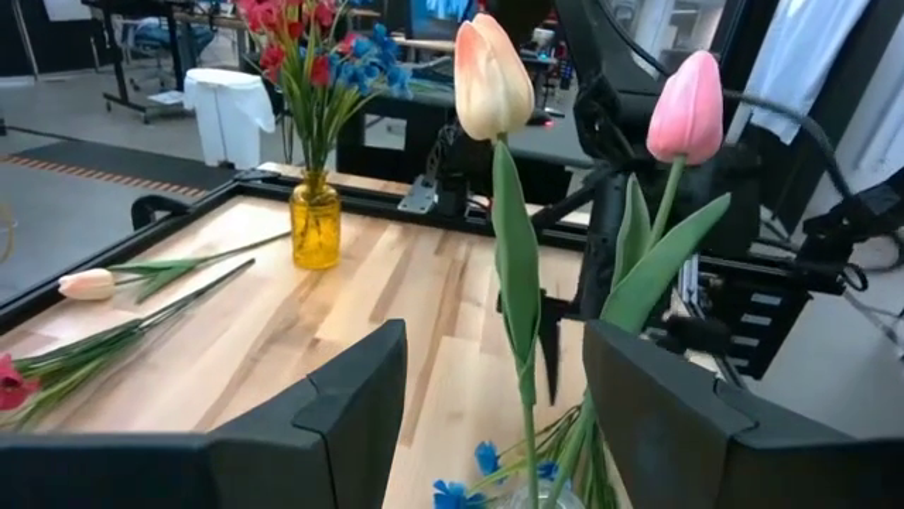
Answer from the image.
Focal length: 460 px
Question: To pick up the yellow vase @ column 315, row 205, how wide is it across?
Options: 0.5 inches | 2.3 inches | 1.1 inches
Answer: 2.3 inches

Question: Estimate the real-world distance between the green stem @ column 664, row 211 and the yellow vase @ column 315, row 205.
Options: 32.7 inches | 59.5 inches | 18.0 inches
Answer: 18.0 inches

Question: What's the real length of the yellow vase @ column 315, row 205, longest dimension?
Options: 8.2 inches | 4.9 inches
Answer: 4.9 inches

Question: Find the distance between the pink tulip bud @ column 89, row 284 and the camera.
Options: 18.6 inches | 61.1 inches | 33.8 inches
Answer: 18.6 inches

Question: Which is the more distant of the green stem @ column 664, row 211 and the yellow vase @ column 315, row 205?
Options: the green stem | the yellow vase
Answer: the yellow vase

